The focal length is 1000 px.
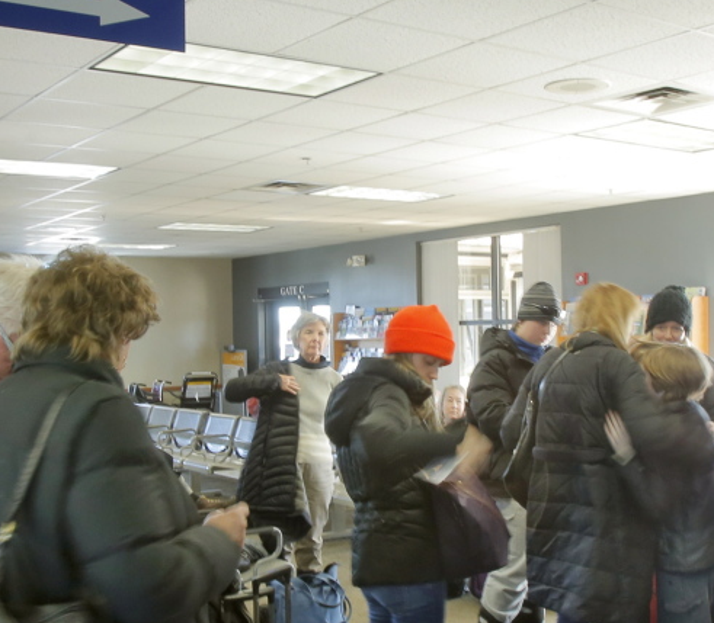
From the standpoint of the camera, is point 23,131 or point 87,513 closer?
point 87,513

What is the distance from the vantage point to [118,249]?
15122 mm

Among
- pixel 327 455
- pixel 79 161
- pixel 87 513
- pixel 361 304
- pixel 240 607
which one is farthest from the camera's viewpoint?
pixel 361 304

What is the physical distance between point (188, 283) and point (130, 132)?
11.2m

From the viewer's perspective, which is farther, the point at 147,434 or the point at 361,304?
the point at 361,304

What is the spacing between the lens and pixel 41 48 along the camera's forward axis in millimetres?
4489

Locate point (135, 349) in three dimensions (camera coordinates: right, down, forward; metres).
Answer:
(-3.80, 0.67, 17.62)

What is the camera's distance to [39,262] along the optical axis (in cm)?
211

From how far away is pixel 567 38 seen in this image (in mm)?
4360

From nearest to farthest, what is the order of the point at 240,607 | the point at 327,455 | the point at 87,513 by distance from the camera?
the point at 87,513 → the point at 240,607 → the point at 327,455

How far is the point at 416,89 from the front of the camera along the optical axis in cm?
532

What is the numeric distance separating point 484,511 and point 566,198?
24.4 feet

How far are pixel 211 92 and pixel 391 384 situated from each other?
3158 millimetres

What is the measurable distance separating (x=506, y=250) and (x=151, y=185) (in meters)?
5.52

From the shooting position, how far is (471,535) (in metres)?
2.59

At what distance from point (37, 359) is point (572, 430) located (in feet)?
5.61

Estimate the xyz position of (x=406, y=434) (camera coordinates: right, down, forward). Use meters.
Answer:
(0.12, 0.30, 2.44)

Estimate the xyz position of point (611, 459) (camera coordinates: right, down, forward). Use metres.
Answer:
(0.72, 0.42, 2.76)

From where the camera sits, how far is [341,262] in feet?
48.0

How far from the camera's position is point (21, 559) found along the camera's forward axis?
138 centimetres

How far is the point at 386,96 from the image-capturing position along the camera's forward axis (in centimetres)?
548

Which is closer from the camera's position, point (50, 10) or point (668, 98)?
point (50, 10)

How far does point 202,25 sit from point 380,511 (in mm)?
2427
